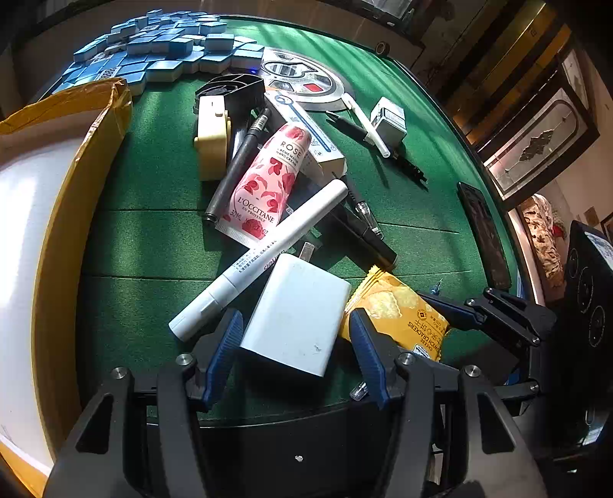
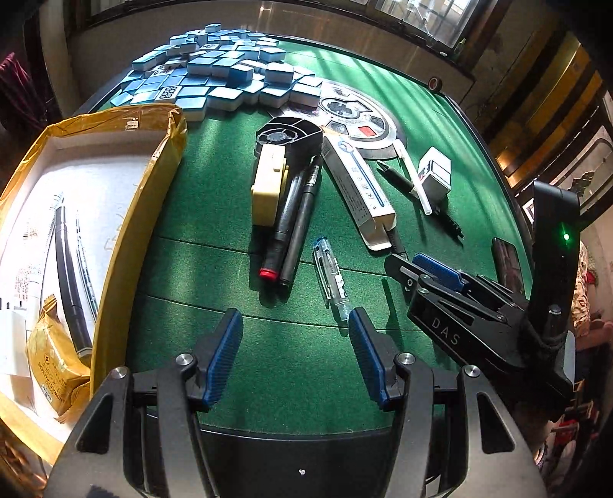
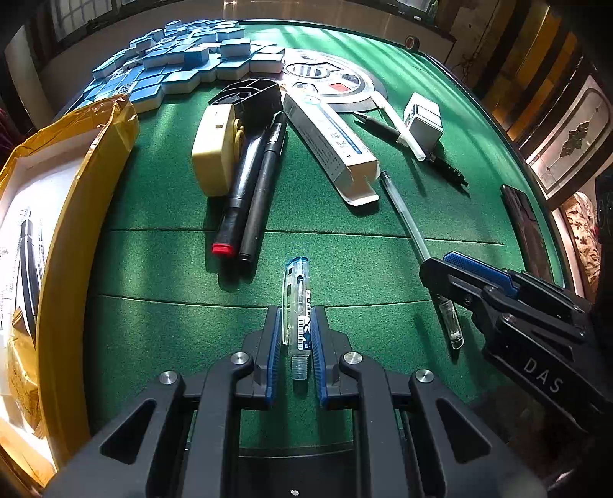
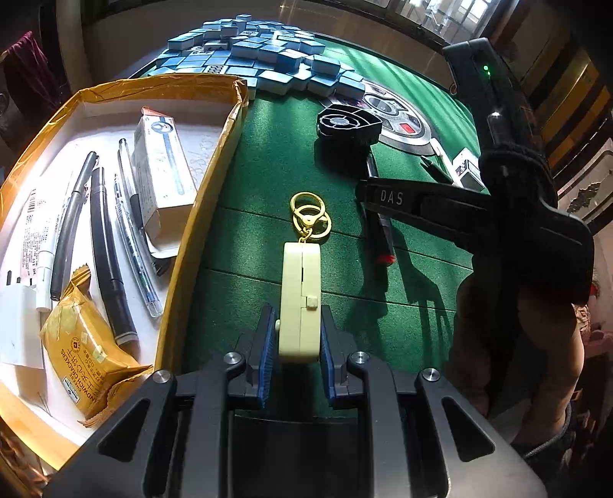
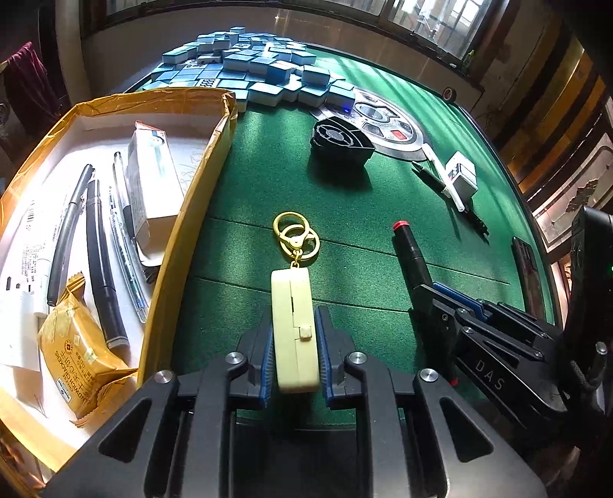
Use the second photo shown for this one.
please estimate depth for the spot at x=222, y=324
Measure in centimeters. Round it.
10cm
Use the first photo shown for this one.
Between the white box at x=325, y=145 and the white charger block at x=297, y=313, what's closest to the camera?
the white charger block
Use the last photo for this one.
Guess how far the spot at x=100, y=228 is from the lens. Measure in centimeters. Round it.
13cm
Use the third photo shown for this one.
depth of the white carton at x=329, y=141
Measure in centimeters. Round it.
17cm
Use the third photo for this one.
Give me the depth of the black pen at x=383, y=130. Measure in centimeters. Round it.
21cm
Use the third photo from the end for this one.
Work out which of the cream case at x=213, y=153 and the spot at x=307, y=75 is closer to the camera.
the cream case at x=213, y=153
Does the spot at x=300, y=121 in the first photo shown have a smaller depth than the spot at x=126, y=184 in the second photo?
yes
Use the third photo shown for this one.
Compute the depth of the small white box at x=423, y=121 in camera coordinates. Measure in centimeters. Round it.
18cm
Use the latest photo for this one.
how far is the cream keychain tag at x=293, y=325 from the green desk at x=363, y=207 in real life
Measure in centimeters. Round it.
15cm
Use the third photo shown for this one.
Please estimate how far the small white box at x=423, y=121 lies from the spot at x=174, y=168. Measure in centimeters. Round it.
24cm
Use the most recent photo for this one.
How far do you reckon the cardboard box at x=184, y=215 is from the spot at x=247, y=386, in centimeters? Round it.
9cm
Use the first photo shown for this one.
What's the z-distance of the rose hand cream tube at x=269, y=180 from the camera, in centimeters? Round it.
12cm
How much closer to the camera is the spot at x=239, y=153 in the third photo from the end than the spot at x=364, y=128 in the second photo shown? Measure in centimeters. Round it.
14cm
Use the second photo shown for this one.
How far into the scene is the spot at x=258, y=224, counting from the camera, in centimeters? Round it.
20cm
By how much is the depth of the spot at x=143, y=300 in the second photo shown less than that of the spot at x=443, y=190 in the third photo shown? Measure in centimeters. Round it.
4cm
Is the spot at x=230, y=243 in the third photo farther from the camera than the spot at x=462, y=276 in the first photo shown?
no
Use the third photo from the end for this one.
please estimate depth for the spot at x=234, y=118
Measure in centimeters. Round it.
16cm
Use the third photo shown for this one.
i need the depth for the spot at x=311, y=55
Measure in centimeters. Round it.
30cm
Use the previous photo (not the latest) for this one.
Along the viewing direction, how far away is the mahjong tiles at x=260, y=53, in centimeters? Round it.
25cm
